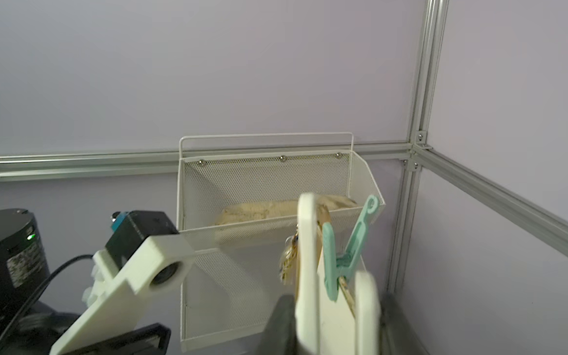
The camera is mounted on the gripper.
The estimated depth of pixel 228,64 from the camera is 562 millimetres.
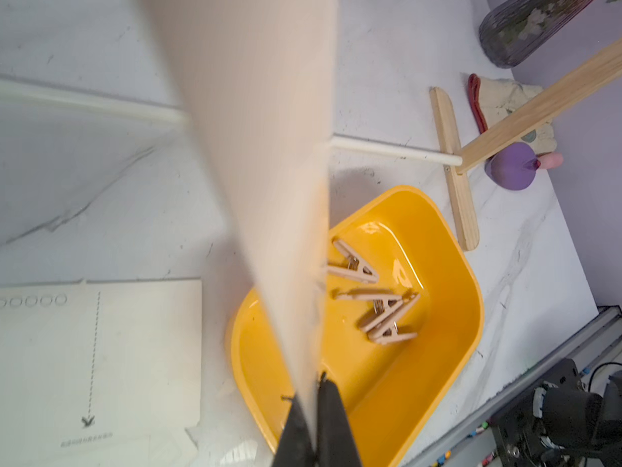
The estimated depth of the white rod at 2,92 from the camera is 247 millimetres.
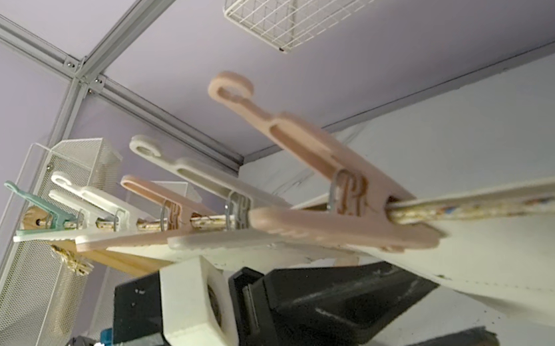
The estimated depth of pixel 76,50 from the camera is 760 millimetres.
